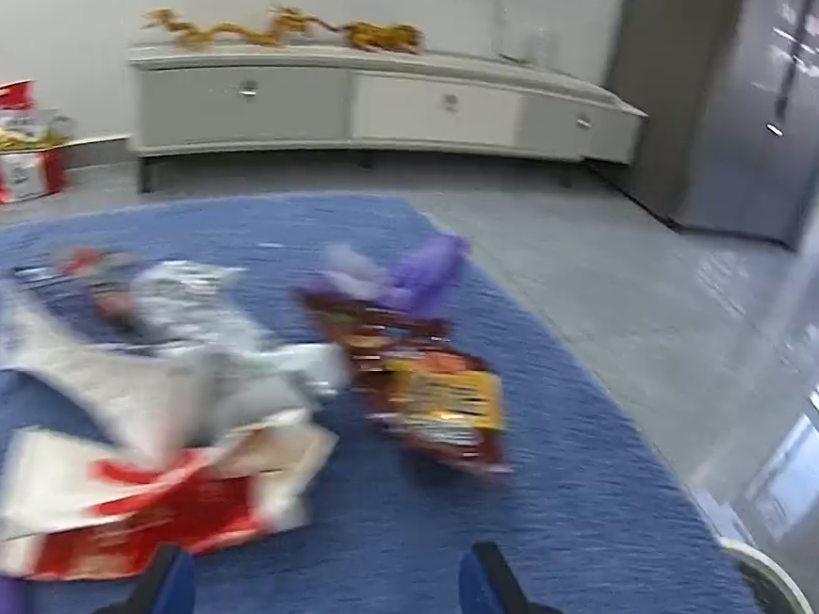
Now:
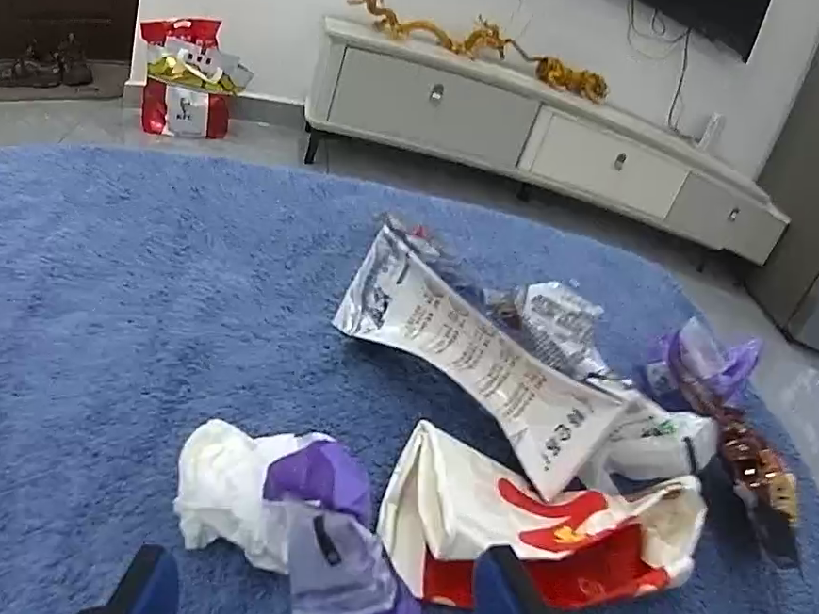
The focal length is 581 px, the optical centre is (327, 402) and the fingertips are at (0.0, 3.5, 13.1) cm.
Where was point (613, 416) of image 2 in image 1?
[196, 375]
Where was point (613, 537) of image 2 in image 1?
[195, 491]
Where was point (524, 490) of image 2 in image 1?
[125, 464]
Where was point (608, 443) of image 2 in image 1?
[220, 399]
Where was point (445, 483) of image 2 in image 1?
[23, 478]
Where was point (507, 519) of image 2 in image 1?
[82, 496]
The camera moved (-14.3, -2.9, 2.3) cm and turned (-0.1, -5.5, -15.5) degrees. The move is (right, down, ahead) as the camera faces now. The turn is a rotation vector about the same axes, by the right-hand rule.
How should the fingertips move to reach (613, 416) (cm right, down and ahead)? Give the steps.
Match in image 1: (196, 375)
Lens distortion: too large to triangulate
Depth: about 20.5 cm
Right of the camera: about 11.0 cm
Down from the camera: about 0.6 cm
Offset = (right, down, depth) - fingertips = (11.0, 0.6, 20.5) - (0.0, 3.5, 13.1) = (11.0, -2.9, 7.4) cm
Is that point where the fingertips would close? no
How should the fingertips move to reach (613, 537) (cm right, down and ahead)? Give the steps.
Match in image 1: (195, 491)
Lens distortion: too large to triangulate
Depth: about 19.7 cm
Right of the camera: about 10.8 cm
Down from the camera: about 5.1 cm
Offset = (right, down, depth) - fingertips = (10.8, 5.1, 19.7) - (0.0, 3.5, 13.1) = (10.8, 1.6, 6.6) cm
Is that point where the fingertips would close? no
